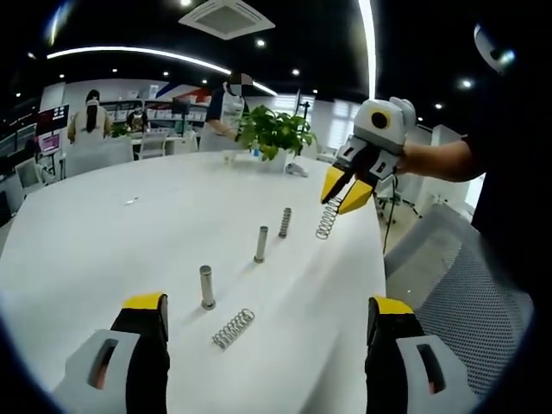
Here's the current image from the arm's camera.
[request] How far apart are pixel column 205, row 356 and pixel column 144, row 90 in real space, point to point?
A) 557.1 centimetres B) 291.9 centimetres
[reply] A) 557.1 centimetres
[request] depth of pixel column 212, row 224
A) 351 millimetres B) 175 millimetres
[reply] A) 351 millimetres
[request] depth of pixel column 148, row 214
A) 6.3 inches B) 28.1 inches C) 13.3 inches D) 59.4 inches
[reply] C) 13.3 inches
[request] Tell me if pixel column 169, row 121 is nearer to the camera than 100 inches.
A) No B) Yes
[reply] A) No
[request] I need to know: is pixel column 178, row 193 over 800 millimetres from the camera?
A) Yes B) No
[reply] B) No
